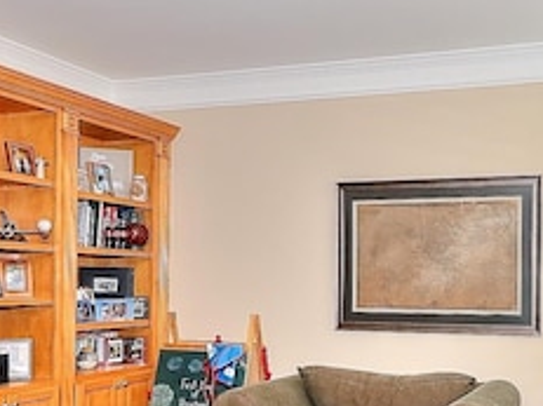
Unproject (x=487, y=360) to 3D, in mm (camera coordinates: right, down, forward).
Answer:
(1231, 897, 3896)

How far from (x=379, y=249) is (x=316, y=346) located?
0.73 metres

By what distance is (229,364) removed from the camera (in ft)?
14.4

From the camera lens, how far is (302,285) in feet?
14.9

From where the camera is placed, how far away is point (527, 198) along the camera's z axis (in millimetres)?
3882

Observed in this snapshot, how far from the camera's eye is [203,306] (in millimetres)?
4883

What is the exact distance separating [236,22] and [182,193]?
147 centimetres

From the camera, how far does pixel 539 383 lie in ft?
12.3

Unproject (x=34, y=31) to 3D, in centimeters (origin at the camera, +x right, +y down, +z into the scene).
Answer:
(-120, -88, 433)

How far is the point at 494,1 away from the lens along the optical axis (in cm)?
336

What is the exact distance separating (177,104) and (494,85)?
2.13m

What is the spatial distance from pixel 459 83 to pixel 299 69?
1010mm

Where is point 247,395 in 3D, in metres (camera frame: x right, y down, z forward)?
(-0.11, 0.98, 3.64)

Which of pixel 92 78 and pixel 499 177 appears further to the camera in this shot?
pixel 92 78

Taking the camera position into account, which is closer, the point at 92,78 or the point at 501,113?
the point at 501,113

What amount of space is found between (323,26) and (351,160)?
896mm

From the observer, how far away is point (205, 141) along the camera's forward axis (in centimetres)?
501

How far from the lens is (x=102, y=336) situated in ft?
15.3

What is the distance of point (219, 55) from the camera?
4518mm

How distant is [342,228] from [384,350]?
79cm
